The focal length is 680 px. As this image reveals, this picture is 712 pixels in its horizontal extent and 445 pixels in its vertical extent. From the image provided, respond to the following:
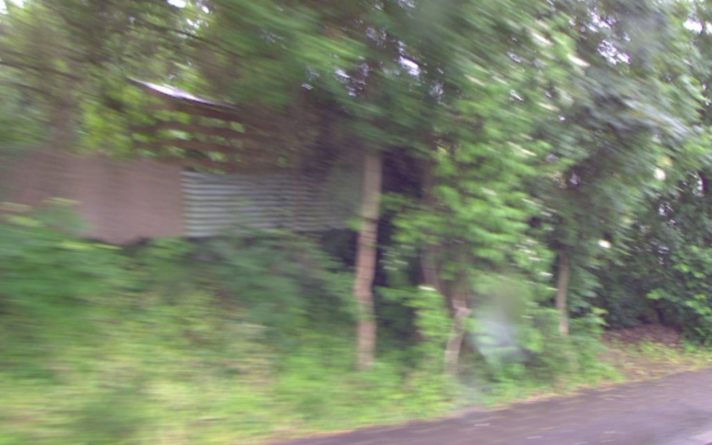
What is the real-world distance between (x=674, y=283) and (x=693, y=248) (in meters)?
0.80

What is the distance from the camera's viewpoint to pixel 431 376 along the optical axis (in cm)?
730

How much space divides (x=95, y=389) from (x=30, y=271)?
43.4 inches

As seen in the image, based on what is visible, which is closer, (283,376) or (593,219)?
(283,376)

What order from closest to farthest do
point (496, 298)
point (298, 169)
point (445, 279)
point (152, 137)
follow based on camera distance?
point (496, 298), point (445, 279), point (298, 169), point (152, 137)

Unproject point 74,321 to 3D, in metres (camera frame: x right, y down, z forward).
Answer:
(-2.37, 0.82, 5.94)

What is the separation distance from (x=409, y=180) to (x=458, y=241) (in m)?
2.11

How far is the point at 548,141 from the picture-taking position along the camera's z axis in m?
7.97

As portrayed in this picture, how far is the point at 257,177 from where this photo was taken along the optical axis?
1009 cm

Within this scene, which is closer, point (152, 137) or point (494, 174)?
point (494, 174)

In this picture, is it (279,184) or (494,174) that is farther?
(279,184)

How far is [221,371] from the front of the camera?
284 inches

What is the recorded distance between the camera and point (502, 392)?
7.77 m

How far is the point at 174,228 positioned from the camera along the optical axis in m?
9.14

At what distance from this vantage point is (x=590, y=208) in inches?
358

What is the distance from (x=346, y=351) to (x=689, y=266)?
7.90m

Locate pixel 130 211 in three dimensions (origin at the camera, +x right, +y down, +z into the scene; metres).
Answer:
(-2.79, -0.11, 8.78)

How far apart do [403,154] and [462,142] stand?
4.87 m

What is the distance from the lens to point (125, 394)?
6155mm

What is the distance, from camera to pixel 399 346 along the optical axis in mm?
9153

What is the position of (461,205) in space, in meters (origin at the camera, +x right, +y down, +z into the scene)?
(1.14, -0.18, 7.30)

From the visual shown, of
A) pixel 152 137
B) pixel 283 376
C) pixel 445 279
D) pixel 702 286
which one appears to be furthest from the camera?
pixel 702 286

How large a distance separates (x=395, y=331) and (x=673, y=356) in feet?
18.8
